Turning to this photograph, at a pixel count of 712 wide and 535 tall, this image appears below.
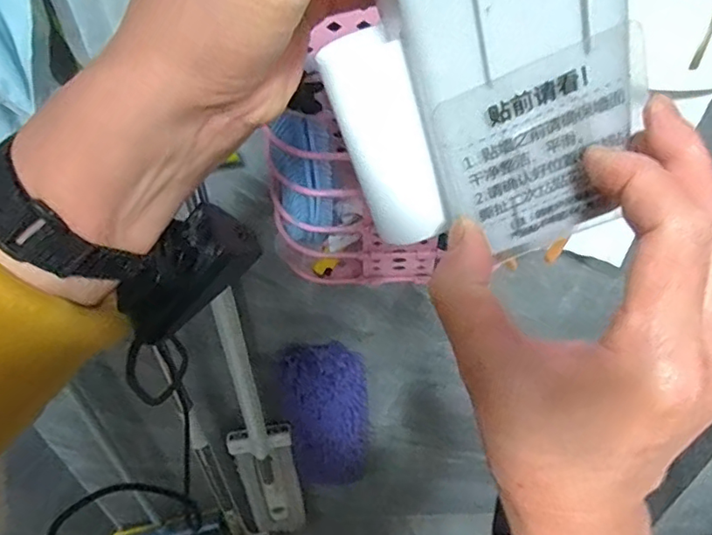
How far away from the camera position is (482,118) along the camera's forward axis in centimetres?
17.8

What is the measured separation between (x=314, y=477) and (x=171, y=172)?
1092 mm

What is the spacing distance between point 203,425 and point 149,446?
0.544 feet

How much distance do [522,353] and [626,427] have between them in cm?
3.6

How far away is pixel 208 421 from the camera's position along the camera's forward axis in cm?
101.5

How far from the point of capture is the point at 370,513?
4.612ft

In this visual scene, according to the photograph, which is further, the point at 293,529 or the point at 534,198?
the point at 293,529

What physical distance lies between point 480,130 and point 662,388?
3.69 inches

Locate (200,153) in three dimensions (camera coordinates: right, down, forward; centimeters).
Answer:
(-5.5, -4.0, 19.8)

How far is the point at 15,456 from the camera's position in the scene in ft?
3.510

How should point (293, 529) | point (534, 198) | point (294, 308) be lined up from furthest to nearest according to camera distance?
point (293, 529)
point (294, 308)
point (534, 198)

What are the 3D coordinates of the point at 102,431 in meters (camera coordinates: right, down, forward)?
(-0.471, 0.304, 1.044)

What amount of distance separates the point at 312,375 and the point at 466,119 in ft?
2.577

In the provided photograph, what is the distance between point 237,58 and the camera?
0.530 ft

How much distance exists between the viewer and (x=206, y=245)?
24.5 centimetres

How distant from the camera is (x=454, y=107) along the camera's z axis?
0.179 metres

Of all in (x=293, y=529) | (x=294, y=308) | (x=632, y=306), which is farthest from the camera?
(x=293, y=529)

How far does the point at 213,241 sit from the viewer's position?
244mm

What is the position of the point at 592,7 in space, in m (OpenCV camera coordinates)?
(0.071, -0.078, 0.165)

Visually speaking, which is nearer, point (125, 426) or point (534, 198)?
point (534, 198)

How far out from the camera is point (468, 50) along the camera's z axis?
168 millimetres

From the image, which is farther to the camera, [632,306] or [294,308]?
[294,308]

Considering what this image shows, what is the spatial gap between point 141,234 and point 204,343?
71.9 cm
